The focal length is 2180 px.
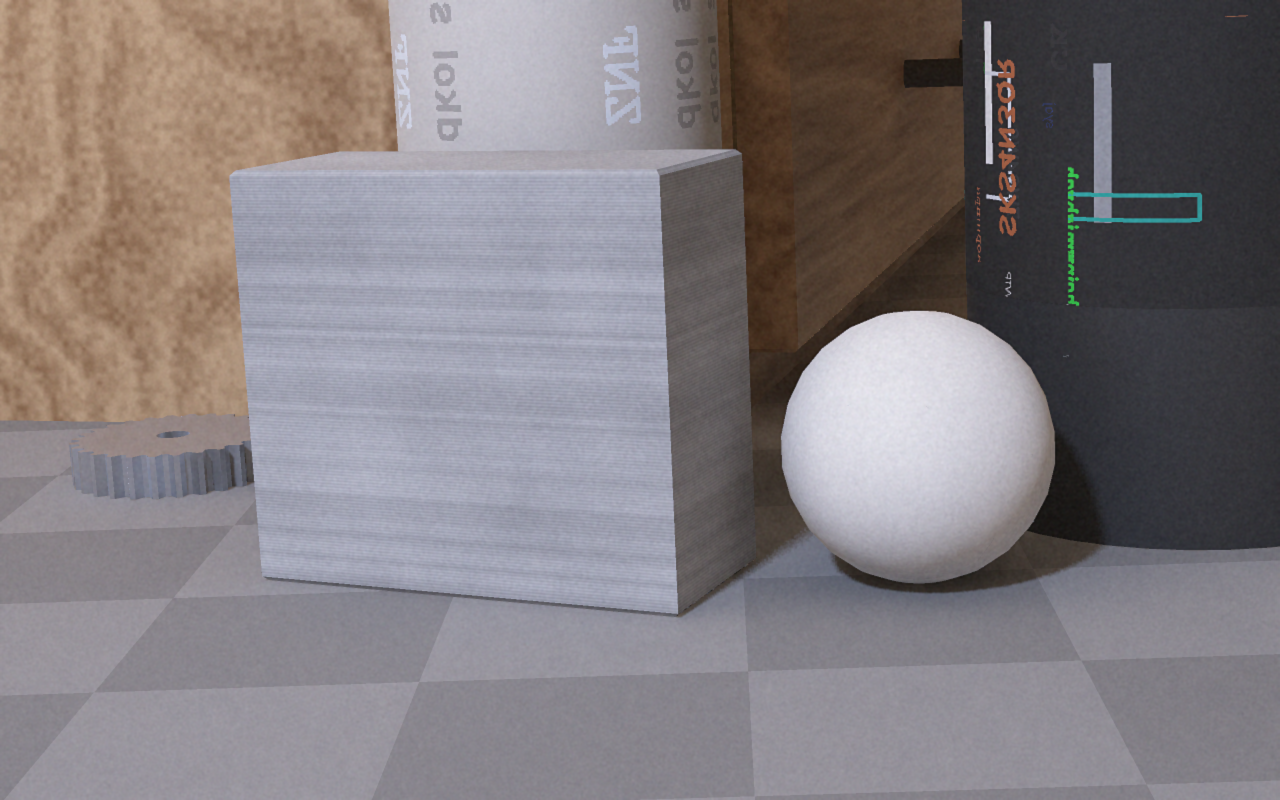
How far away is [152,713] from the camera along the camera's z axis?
300mm

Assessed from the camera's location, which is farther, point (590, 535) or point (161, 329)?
point (161, 329)

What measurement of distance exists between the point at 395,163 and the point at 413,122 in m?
0.042

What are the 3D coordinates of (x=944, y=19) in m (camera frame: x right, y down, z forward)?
(0.097, -0.121, 0.693)

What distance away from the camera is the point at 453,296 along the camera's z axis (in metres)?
0.337

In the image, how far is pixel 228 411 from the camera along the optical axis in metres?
0.492

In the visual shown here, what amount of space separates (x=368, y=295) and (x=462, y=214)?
0.072ft

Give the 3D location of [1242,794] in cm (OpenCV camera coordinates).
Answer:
(7.0, 4.6, 25.4)

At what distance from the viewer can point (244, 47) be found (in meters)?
0.473

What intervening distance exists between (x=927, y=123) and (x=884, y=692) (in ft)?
1.275

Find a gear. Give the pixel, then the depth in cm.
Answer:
(164,457), 42.4 cm

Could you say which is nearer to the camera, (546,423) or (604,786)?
(604,786)

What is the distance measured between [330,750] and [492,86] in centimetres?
13.7

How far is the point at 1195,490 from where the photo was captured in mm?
354

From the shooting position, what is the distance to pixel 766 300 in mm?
473

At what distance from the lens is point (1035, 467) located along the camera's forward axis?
0.329 meters

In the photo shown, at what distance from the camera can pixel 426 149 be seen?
1.270 ft

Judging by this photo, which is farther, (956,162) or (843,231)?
(956,162)
